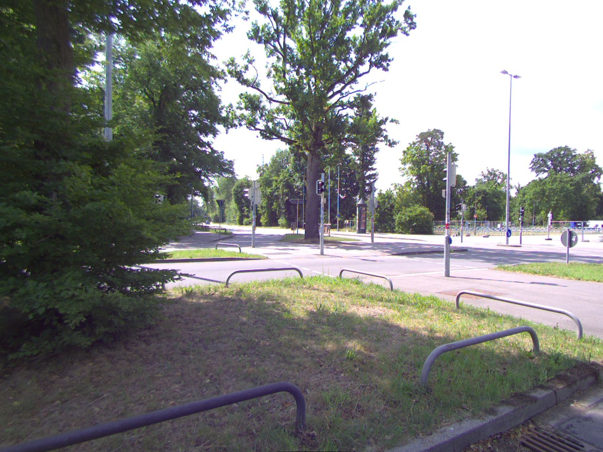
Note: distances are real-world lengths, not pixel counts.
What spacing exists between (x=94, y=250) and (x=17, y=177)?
1.09m

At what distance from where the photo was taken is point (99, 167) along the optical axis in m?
4.67

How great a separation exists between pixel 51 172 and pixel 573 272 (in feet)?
40.6

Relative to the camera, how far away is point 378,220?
2369 inches

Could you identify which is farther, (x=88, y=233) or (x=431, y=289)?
(x=431, y=289)

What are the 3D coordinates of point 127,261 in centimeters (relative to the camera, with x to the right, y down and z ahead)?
(-184, 36, 402)

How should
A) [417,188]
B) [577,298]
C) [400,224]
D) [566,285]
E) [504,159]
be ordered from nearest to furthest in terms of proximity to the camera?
[577,298]
[566,285]
[504,159]
[400,224]
[417,188]

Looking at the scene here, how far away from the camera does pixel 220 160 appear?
108 feet

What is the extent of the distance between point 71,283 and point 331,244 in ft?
55.2

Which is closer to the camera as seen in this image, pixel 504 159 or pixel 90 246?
pixel 90 246

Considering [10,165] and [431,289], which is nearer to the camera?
[10,165]

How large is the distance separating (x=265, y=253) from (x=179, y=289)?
7.59 meters

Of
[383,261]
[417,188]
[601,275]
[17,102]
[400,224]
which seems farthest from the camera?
[417,188]

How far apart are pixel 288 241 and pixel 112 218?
19319 mm

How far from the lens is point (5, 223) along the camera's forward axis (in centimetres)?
334

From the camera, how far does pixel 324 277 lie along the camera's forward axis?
28.5 ft

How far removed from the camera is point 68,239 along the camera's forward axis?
359 cm

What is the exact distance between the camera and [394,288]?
25.3 feet

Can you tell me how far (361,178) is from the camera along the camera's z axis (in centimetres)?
6962

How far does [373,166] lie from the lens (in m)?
70.1

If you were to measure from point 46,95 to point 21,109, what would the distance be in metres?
0.32

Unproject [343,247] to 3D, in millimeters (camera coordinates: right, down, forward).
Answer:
(2195, 1044, 18873)

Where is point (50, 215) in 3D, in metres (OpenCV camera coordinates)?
(-2.20, -0.09, 3.34)
